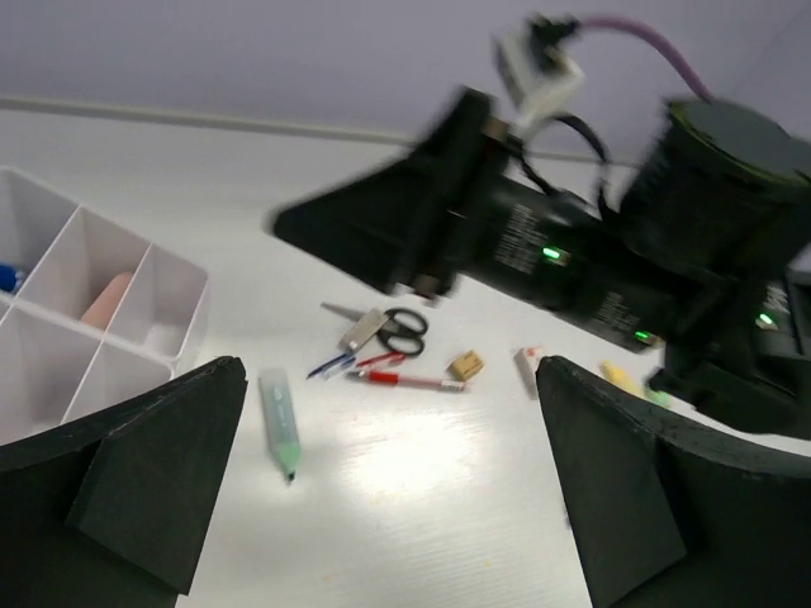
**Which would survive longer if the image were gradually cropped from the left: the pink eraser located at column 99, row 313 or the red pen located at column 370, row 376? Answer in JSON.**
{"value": "the red pen"}

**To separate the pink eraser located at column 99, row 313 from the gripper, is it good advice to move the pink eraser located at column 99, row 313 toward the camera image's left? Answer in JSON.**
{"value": "yes"}

